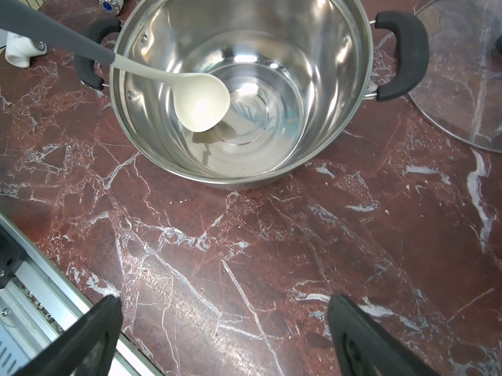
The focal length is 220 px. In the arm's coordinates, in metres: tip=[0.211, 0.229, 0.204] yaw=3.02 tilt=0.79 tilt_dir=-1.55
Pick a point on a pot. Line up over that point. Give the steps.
Pot: pixel (285, 42)
Spot straight below the gripper: (243, 275)
Gap right in the image: about 0.063 m
Gap up in the image: about 0.274 m
Image right, in the arm's axes = (cos(yaw), sin(yaw)) = (cos(3.02), sin(3.02)) = (-0.993, 0.121)
Image up, in the arm's axes = (-sin(yaw), cos(yaw)) = (-0.121, -0.993)
Move = gap right * image right + gap up * image up = 0.063 * (-0.993, 0.121) + 0.274 * (-0.121, -0.993) = (-0.096, -0.264) m
Target = tip + move = (0.211, 0.229) + (-0.096, -0.264) = (0.115, -0.035) m
Distance to move = sqrt((-0.096)^2 + (-0.264)^2) = 0.281 m
Lined up already (within 0.02 m)? 0.281 >= 0.02, so no
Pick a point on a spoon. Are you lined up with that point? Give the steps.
Spoon: pixel (199, 91)
Spot straight below the gripper: (243, 275)
Gap right in the image: about -0.050 m
Gap up in the image: about 0.211 m
Image right, in the arm's axes = (cos(yaw), sin(yaw)) = (cos(3.02), sin(3.02)) = (-0.993, 0.121)
Image up, in the arm's axes = (-sin(yaw), cos(yaw)) = (-0.121, -0.993)
Move = gap right * image right + gap up * image up = -0.050 * (-0.993, 0.121) + 0.211 * (-0.121, -0.993) = (0.024, -0.216) m
Target = tip + move = (0.211, 0.229) + (0.024, -0.216) = (0.235, 0.013) m
Distance to move = sqrt(0.024^2 + (-0.216)^2) = 0.217 m
Lined up (within 0.02 m)? 0.217 >= 0.02, so no
